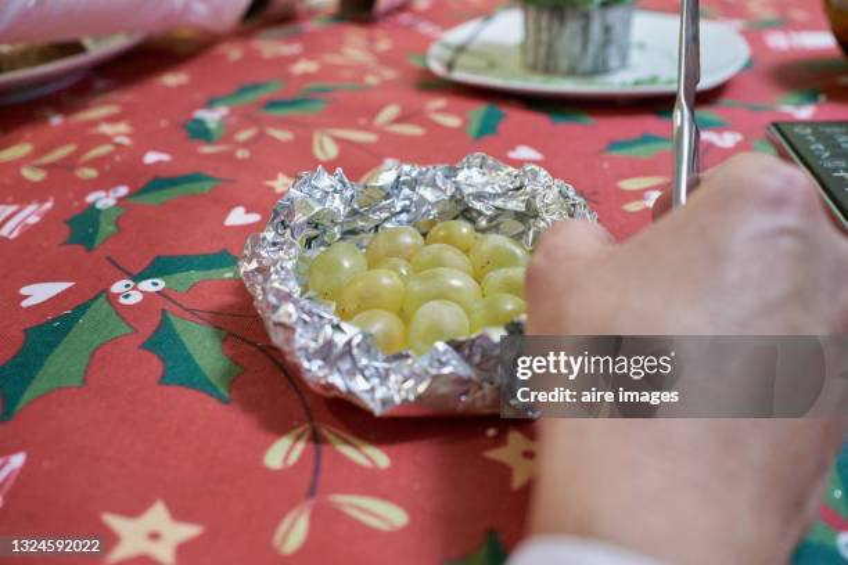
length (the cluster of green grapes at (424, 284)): 0.067 m
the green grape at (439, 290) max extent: 0.023 m
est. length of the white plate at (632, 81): 0.171 m
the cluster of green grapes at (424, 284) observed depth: 0.378 m
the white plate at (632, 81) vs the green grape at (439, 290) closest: the green grape
